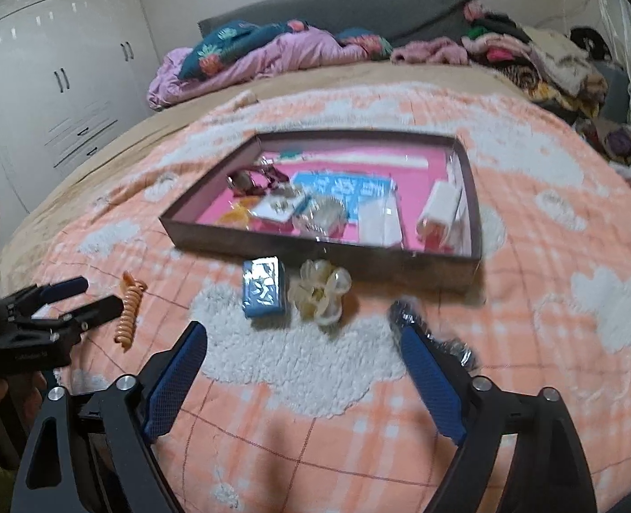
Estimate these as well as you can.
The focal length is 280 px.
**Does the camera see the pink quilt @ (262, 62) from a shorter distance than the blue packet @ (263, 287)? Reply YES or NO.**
NO

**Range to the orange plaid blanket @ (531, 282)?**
about 17.5 cm

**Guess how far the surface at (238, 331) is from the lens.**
about 20.2 cm

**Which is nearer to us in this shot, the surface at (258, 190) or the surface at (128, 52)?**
the surface at (258, 190)

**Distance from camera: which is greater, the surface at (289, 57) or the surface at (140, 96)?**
the surface at (140, 96)

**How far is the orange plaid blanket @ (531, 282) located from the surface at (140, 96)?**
about 299.7 cm

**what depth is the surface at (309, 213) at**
about 24.8 cm

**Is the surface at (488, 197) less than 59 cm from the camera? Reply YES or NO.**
YES

